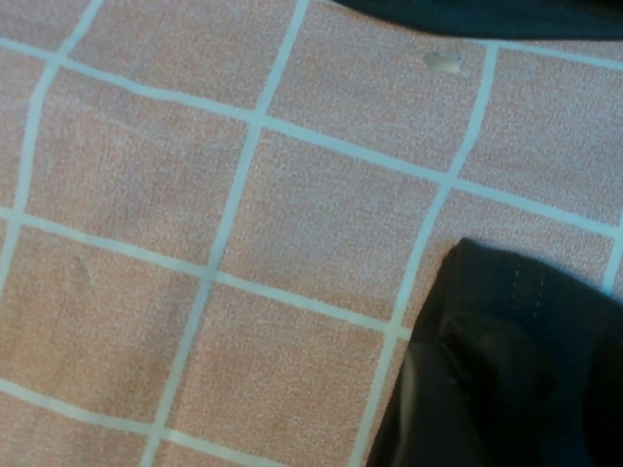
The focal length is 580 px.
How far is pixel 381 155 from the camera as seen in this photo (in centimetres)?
14.3

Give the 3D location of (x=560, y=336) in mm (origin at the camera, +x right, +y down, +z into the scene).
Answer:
(57, 24, 135)

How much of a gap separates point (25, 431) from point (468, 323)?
4.12 inches

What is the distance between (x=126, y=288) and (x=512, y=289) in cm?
9.0

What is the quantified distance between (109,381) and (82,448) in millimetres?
17

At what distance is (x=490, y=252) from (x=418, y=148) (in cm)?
3.1

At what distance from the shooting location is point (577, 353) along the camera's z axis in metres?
0.135

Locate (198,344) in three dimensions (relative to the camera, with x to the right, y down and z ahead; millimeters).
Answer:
(-27, 26, 139)

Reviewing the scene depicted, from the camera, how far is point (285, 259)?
5.54 inches

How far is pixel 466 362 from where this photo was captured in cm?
12.7

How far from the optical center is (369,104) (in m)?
0.143

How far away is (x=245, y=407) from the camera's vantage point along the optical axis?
0.455 feet

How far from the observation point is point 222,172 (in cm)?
14.1

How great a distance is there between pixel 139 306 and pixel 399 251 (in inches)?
2.50

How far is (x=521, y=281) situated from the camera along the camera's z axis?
0.453ft

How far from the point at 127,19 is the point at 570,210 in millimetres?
117

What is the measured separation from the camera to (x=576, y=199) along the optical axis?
0.477 ft

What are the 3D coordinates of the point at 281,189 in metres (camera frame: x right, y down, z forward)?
(-0.007, -0.011, 0.141)
